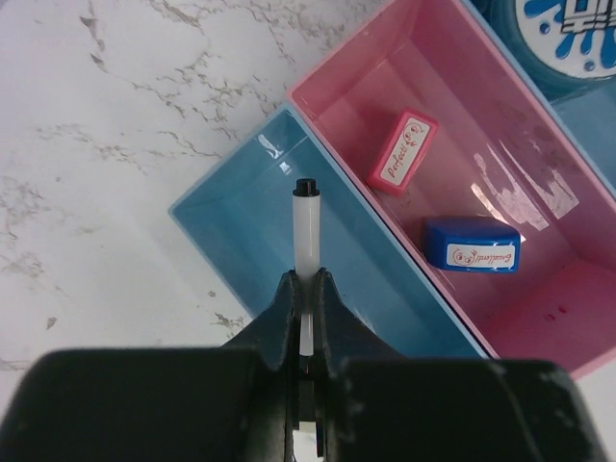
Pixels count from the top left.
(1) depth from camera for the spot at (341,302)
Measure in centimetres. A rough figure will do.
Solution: 11
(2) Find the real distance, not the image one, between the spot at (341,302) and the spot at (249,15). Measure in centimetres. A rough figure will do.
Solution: 19
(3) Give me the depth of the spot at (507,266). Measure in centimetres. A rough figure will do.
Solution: 17
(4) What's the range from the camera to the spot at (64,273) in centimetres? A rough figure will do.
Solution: 26
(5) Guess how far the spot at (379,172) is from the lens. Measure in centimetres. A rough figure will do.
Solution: 17
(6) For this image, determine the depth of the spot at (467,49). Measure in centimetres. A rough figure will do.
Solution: 16
